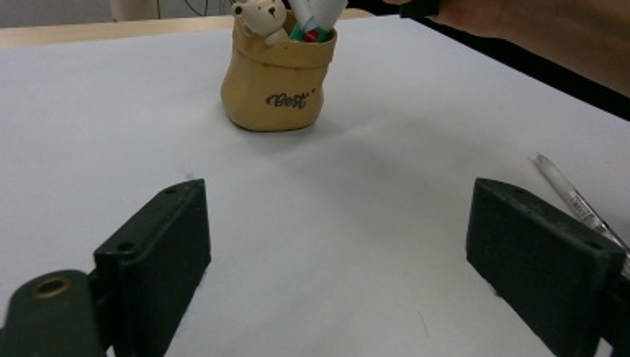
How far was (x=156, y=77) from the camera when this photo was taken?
31.5 cm

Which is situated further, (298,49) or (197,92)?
(197,92)

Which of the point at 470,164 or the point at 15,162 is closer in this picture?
the point at 15,162

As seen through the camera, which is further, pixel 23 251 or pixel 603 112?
pixel 603 112

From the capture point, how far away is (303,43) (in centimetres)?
24.1

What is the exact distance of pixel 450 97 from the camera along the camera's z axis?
1.359 ft

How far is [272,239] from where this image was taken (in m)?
0.206

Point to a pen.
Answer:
[581, 212]

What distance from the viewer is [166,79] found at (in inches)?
12.49

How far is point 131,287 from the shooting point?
0.203 ft

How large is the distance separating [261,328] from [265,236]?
0.055 meters

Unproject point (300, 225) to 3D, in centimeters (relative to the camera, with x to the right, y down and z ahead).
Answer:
(-0.9, 2.9, 21.9)

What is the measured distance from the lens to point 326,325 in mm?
174

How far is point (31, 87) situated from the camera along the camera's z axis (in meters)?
0.267

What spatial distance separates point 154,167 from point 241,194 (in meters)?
0.060

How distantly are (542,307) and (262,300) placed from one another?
5.07 inches

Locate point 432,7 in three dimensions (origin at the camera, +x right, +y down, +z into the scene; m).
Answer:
(0.072, -0.105, 0.215)

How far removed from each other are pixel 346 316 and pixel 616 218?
265 millimetres
